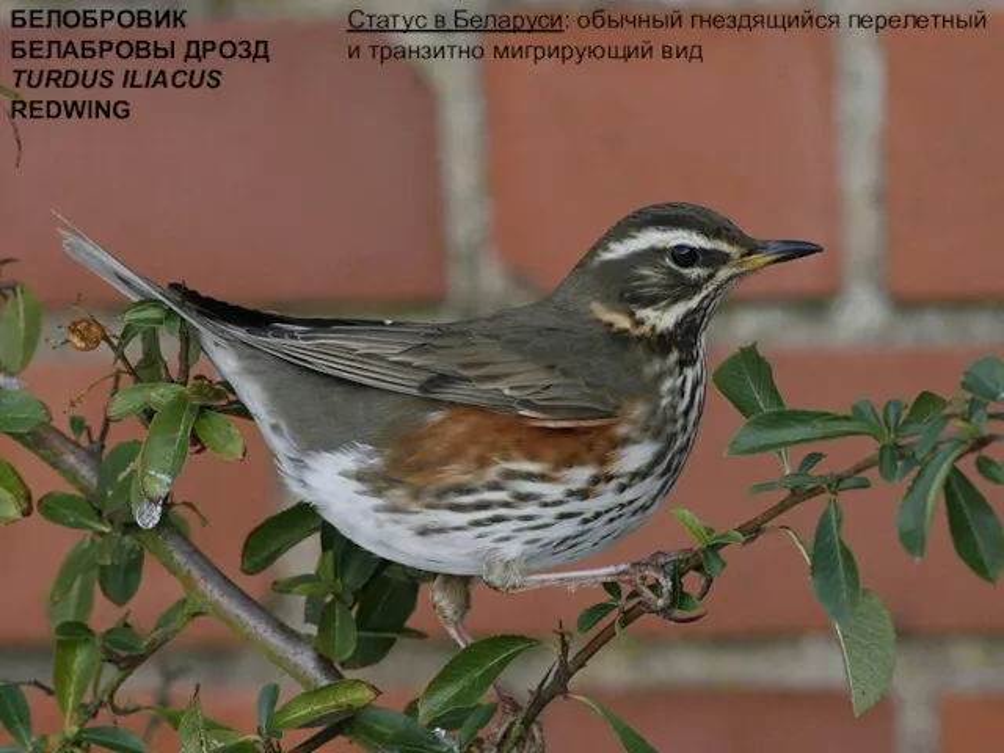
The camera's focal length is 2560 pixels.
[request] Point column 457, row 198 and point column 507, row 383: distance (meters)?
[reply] 0.110 meters.
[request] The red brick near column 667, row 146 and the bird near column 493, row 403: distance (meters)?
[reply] 0.147 meters.
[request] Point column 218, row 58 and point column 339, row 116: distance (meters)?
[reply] 0.042 meters.
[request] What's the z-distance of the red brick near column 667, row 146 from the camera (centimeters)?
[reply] 80.4 centimeters.
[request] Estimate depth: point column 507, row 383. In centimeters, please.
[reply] 69.8 centimeters.
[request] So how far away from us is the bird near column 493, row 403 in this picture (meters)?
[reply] 0.693 meters.
